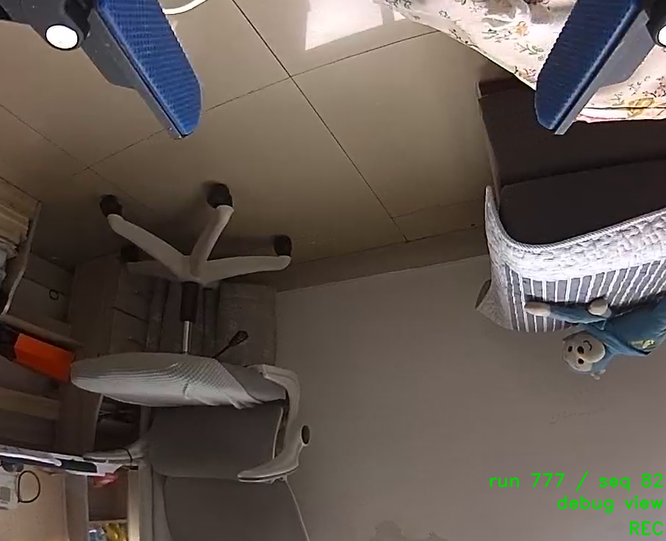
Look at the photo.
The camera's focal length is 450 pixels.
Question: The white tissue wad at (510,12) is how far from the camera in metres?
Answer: 0.327 metres.

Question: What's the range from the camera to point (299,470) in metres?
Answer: 1.306 metres.

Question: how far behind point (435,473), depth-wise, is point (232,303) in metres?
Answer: 0.319 metres.

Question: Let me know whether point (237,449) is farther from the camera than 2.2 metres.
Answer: Nope.

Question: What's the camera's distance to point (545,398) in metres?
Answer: 1.089 metres.

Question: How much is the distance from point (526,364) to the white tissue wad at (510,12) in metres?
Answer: 1.022 metres.

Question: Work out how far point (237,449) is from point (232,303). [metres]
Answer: 0.499 metres.

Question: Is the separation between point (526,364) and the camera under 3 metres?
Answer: Yep.

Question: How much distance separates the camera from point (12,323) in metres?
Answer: 1.132 metres.

